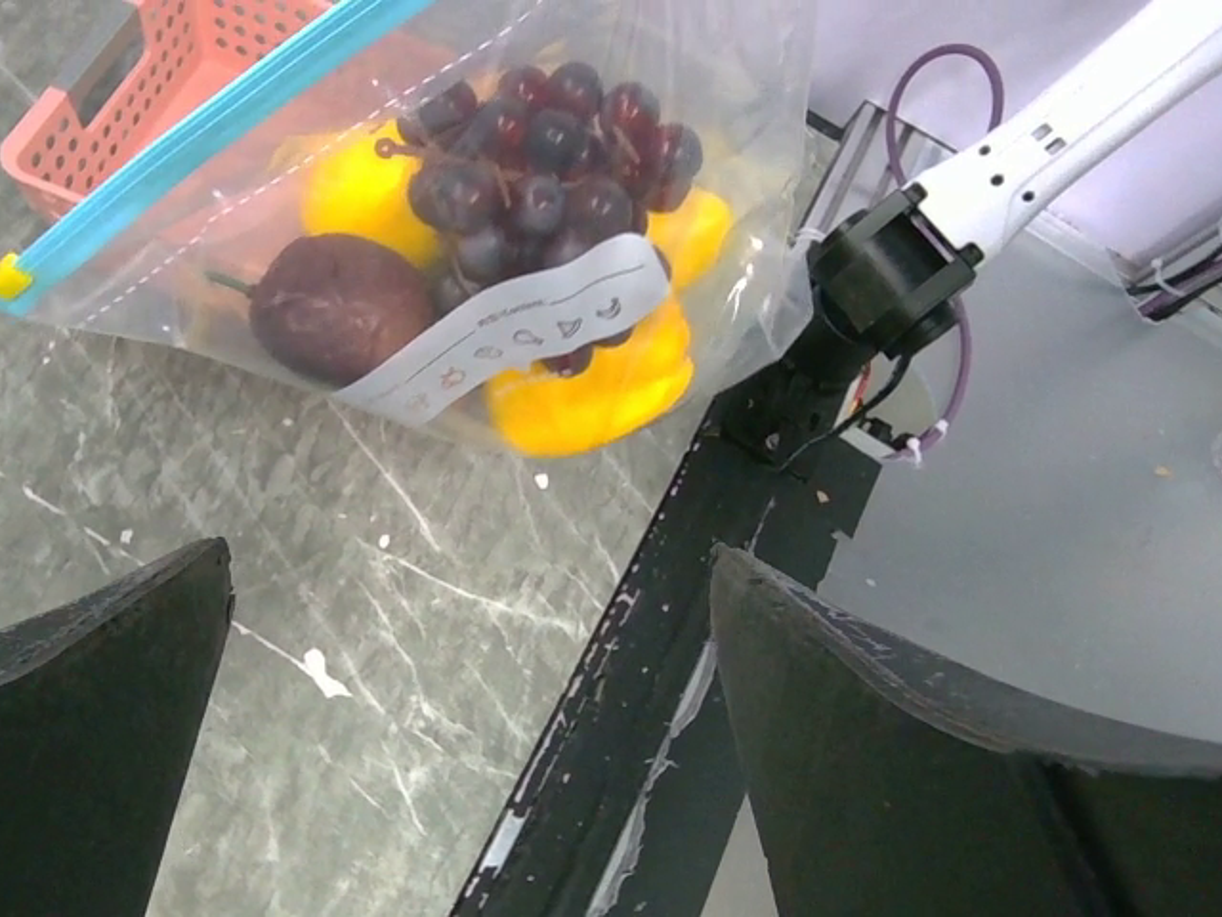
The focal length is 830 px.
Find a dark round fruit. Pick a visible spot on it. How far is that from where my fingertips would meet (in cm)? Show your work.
Where the fingertips would meet: at (468, 560), depth ≈ 14.9 cm
Dark round fruit: at (340, 306), depth ≈ 28.0 cm
Forward = object depth - fingertip depth = 28.0 - 14.9 = 13.1 cm
Right of the fingertips ≈ -4.9 cm
Down from the fingertips ≈ -7.1 cm
Straight-line distance = √(forward² + right² + down²) = √(13.1² + (-4.9)² + (-7.1)²) = 15.7 cm
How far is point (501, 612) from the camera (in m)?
0.484
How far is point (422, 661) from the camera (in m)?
0.464
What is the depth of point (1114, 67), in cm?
41.5
